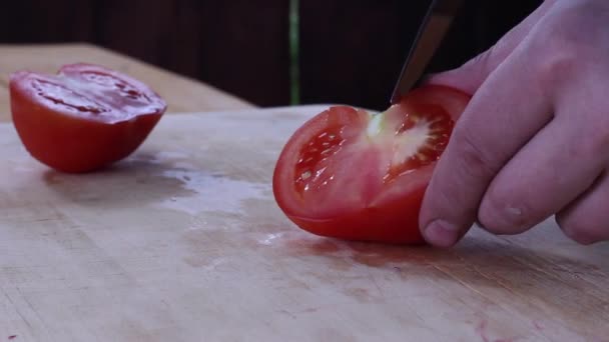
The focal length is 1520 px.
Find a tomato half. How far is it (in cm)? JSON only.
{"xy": [367, 167], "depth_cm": 48.0}
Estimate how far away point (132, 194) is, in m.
0.538
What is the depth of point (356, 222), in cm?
47.2
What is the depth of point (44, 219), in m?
0.500
